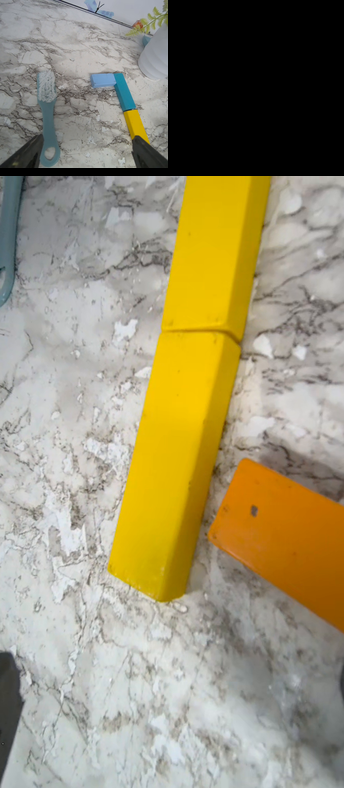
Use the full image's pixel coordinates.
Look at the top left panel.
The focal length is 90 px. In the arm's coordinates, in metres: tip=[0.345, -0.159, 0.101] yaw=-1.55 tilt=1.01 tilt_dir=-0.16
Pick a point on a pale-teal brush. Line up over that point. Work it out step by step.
Pale-teal brush: at (47, 101)
Where the gripper would land: (72, 140)
Error right in the image ≈ -0.054 m
Error up in the image ≈ 0.060 m
Image right, in the arm's axes = (cos(yaw), sin(yaw)) = (cos(-1.55), sin(-1.55)) = (0.021, -1.000)
Image up, in the arm's axes = (-sin(yaw), cos(yaw)) = (1.000, 0.021)
Move = error right × image right + error up × image up = -0.054 × (0.021, -1.000) + 0.060 × (1.000, 0.021) = (0.059, 0.055) m
Goal = tip + move = (0.345, -0.159) + (0.059, 0.055) = (0.404, -0.104) m
Distance to move = √(0.059² + 0.055²) = 0.081 m
Lined up already (within 0.02 m)? 0.081 ≥ 0.02, so no
